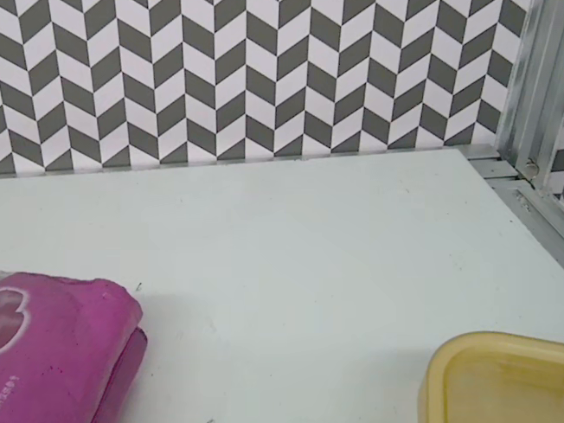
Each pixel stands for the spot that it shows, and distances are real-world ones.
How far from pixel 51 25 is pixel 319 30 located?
20.0cm

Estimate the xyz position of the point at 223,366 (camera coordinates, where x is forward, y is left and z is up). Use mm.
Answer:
(296, 32, -72)

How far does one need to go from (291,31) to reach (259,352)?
0.238m

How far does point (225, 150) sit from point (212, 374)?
0.223 m

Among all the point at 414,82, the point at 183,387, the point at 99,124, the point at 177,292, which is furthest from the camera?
the point at 414,82

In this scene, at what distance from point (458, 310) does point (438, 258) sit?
1.84 inches

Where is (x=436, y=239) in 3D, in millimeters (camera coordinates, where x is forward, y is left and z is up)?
(417, -95, -15)

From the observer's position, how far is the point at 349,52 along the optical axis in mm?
462

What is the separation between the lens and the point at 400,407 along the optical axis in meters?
0.292

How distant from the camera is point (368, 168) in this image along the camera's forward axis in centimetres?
49.4

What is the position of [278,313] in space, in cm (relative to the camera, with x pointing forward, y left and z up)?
(33.4, 0.5, -5.2)

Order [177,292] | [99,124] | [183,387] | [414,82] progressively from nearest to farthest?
[183,387]
[177,292]
[99,124]
[414,82]

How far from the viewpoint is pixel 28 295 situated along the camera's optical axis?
0.773ft

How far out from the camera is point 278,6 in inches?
16.99

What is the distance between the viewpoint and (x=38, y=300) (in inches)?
9.22

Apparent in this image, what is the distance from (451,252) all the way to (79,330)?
0.256m

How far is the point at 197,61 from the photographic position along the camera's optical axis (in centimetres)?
43.5

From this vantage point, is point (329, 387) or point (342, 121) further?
point (342, 121)

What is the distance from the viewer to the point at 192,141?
0.466 m

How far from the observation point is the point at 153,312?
0.323 m

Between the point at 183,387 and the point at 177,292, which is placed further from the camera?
the point at 177,292

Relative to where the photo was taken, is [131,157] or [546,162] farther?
[546,162]

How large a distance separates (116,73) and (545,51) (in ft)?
1.066
